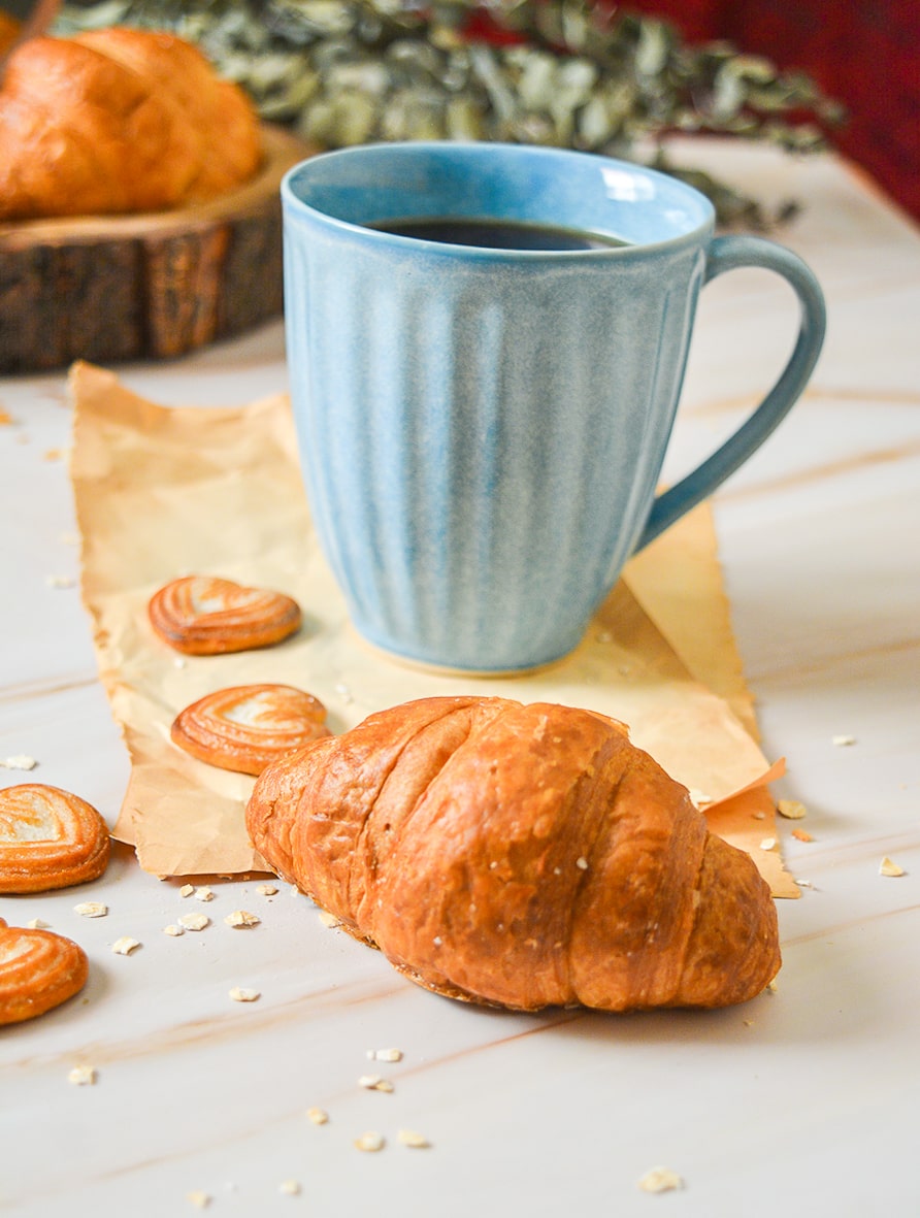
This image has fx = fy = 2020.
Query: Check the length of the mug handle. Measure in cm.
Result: 7.5 cm
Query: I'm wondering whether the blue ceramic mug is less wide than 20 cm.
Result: yes
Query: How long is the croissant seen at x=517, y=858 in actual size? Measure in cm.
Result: 9.5 cm
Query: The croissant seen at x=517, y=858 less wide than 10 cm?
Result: yes
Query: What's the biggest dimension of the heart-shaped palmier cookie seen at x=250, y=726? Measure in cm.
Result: 3.2 cm
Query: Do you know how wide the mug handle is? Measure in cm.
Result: 3.3 cm
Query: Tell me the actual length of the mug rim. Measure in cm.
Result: 9.4 cm
